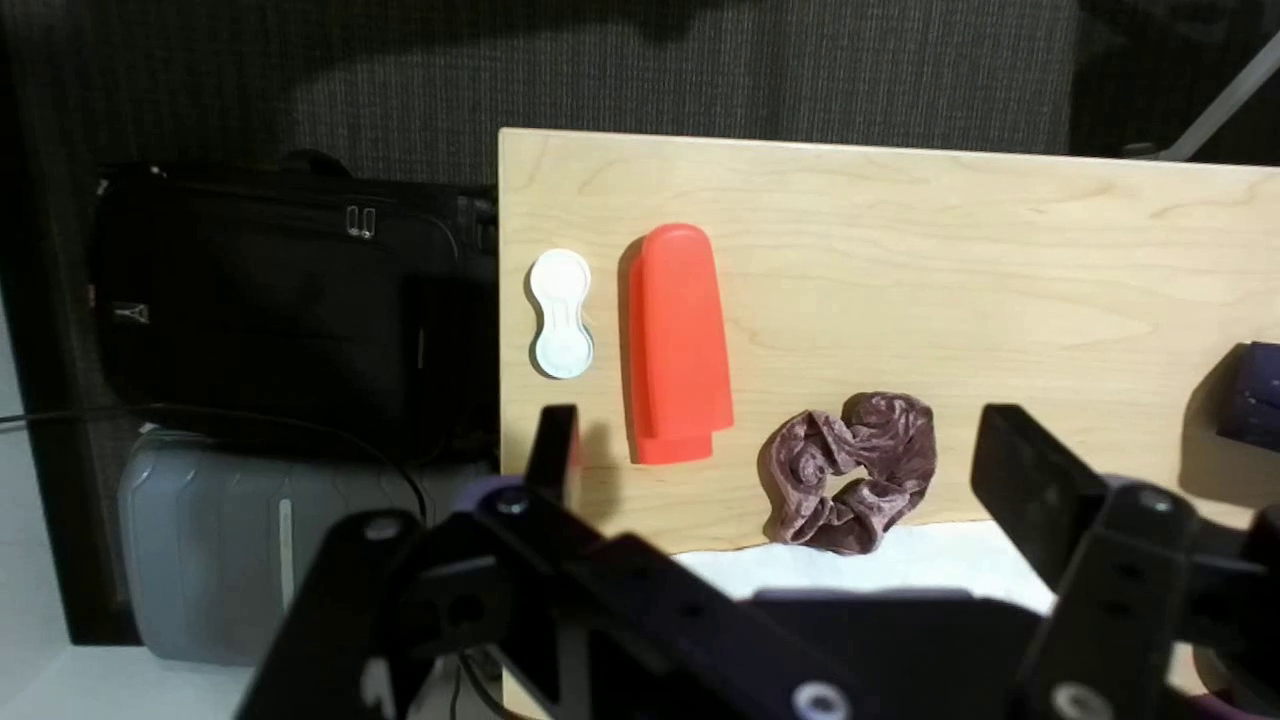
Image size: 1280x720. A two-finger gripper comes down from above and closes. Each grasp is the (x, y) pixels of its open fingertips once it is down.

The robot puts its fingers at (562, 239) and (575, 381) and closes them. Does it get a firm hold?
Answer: Yes

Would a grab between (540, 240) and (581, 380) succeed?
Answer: Yes

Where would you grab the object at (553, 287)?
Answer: [[516, 314], [611, 312]]

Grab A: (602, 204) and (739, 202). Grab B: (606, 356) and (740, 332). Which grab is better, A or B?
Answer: B

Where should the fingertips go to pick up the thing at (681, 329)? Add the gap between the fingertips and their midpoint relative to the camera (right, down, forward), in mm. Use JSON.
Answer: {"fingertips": [[610, 346], [739, 339]], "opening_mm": 69, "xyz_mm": [17, -10, 388]}

